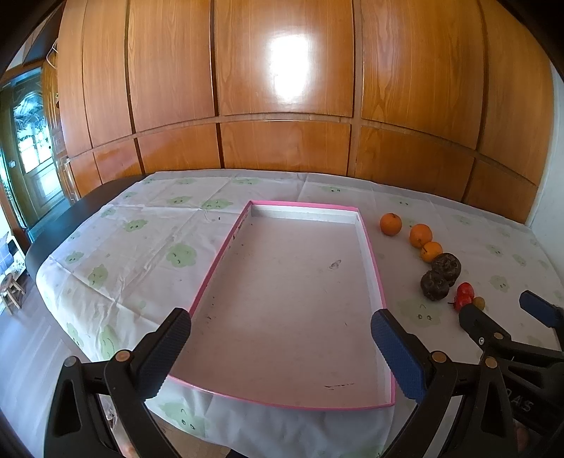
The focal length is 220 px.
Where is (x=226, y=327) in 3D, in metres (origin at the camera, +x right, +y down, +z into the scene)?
(-0.057, 0.087, 0.213)

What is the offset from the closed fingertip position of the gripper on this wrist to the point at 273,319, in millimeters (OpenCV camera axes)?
(-8, 44, 91)

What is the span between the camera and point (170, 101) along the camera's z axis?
520 mm

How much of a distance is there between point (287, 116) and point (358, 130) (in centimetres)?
19.4

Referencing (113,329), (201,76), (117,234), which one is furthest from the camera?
(201,76)

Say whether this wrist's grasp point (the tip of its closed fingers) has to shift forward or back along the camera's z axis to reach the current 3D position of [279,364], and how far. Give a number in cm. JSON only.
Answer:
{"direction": "forward", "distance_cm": 5.0}

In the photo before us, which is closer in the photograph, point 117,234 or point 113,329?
point 113,329

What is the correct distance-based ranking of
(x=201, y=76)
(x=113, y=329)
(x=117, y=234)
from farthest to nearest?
(x=201, y=76) > (x=117, y=234) > (x=113, y=329)

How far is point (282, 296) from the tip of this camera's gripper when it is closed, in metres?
0.118

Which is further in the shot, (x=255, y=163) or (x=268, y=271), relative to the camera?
(x=255, y=163)

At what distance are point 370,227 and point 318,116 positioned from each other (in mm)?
335

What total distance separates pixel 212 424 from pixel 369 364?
0.521ft

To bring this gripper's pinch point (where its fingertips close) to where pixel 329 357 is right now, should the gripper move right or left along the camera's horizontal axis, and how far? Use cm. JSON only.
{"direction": "right", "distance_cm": 4.7}

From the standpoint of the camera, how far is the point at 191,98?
20.06 inches

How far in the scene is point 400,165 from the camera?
1.651 ft

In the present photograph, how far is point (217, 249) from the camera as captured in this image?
1.048ft

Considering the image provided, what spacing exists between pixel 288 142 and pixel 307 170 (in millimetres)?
99

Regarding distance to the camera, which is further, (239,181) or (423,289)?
(239,181)

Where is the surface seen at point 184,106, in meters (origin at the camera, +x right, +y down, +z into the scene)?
(-0.301, -0.434, 0.528)

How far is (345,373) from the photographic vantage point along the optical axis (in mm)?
170

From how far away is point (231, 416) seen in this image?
0.474ft

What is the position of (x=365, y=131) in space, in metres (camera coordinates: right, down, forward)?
(0.222, -0.297, 0.478)

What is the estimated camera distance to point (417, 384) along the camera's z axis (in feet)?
0.179

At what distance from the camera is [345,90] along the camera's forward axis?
420 millimetres

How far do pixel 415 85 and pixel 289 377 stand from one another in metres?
0.643

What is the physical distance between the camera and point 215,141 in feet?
1.932

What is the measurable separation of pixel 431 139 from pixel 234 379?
66.0 centimetres
